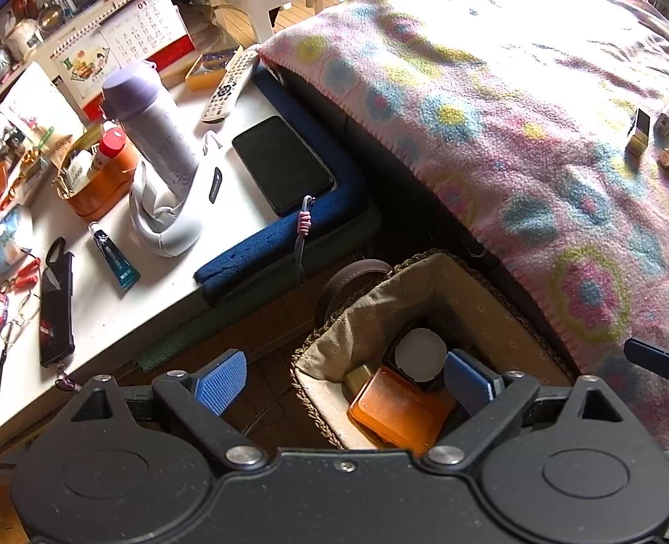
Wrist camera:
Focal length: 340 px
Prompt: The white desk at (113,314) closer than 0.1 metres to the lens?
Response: No

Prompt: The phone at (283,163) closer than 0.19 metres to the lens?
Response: No

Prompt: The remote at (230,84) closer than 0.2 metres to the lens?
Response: No

